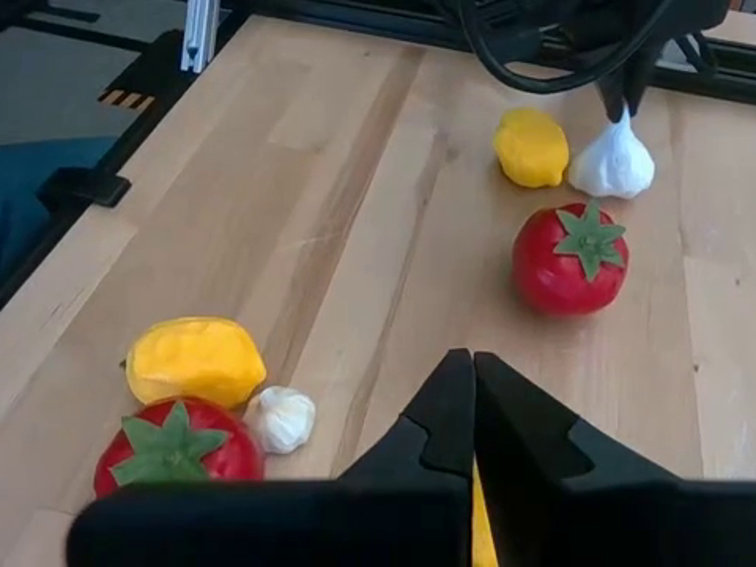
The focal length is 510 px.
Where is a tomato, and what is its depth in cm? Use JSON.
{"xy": [572, 254], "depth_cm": 28.3}
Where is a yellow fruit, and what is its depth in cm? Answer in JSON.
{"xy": [194, 356], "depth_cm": 25.1}
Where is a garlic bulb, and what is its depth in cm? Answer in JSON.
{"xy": [610, 172], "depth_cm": 36.7}
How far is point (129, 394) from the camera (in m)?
0.28
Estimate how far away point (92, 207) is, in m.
0.36
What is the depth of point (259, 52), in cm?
48.3
